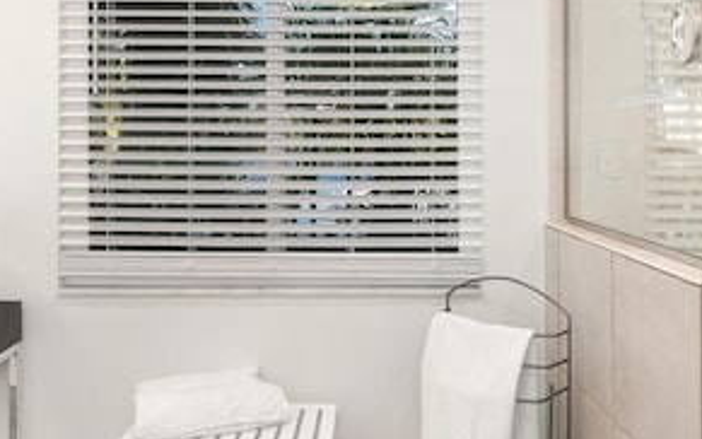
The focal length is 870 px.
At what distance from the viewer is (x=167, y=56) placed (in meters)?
2.78

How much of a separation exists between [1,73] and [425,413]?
5.64 ft

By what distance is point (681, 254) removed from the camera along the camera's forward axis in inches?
74.2

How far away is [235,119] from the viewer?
279 centimetres

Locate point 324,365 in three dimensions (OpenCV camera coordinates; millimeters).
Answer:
(-84, 473, 2849)

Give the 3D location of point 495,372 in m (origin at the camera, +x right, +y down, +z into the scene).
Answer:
(0.38, 0.40, 2.30)

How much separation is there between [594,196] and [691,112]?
0.68 meters

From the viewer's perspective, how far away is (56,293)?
2.85 m

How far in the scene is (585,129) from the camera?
2586 mm

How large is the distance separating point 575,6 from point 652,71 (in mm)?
742

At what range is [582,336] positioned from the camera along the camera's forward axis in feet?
7.93

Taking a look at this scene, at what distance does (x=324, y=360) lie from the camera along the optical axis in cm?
285

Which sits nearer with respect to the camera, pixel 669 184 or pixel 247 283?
pixel 669 184

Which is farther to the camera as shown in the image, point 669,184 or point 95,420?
point 95,420

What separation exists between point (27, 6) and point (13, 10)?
0.16ft

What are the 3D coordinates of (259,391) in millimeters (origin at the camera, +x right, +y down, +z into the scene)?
(-268, 506, 2588)

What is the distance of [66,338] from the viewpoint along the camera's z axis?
2864mm

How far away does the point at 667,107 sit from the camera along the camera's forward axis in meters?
1.94

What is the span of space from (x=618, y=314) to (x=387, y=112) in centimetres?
105

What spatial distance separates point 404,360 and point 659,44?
1.34 meters
